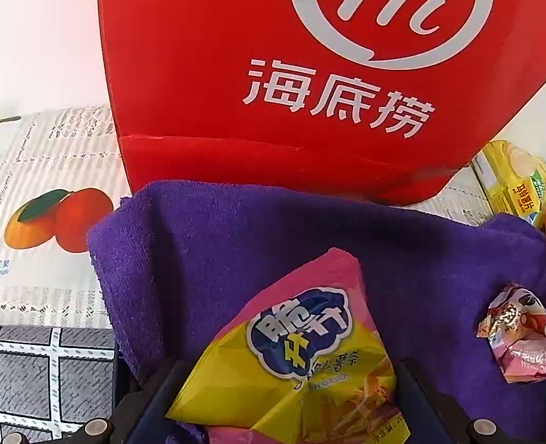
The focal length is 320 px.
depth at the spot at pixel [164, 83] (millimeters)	133
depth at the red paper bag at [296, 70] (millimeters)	132
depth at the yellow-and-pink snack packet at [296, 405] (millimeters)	78
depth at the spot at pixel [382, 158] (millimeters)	182
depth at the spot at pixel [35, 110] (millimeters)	222
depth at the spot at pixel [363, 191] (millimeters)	207
